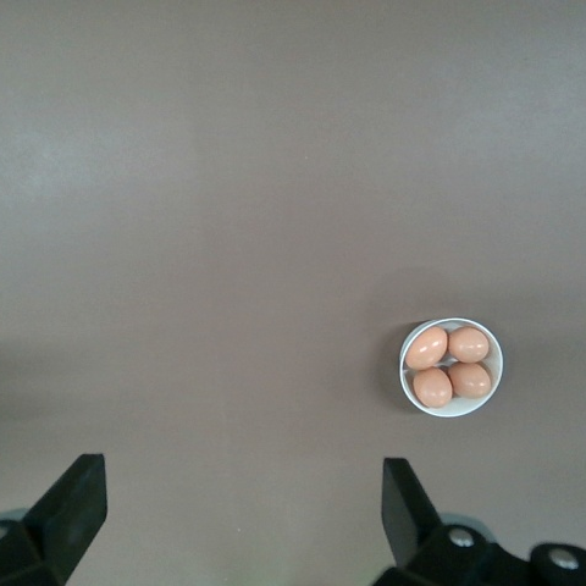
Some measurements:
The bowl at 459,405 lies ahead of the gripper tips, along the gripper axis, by 37.2 centimeters.
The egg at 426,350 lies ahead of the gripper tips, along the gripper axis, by 37.3 centimeters.
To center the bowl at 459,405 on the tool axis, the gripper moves 22.5 centimeters right and 11.4 centimeters down.
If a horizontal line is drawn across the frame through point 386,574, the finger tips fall above it.
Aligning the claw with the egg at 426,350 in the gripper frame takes 18.4 centimeters right and 4.8 centimeters down.
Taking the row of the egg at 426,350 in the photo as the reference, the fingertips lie below it.
